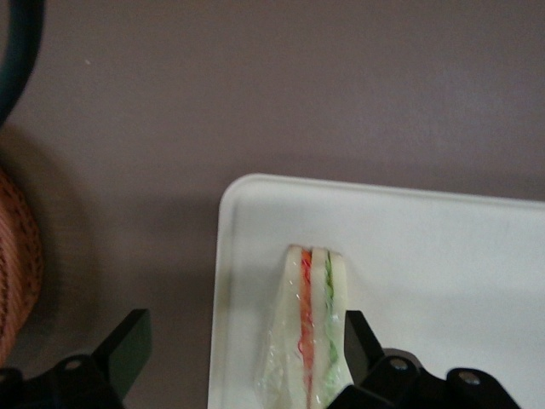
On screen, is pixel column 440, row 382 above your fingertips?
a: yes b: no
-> b
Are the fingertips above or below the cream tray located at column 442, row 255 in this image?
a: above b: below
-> b
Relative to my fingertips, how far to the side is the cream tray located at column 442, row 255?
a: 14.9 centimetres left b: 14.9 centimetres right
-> b
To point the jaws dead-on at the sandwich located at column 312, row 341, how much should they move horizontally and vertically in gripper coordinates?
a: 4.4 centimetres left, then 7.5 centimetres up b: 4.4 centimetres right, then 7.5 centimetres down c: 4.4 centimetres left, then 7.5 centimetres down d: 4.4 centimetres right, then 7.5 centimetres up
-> b
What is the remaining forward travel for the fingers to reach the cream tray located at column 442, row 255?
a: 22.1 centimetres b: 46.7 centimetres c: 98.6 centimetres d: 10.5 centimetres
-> d
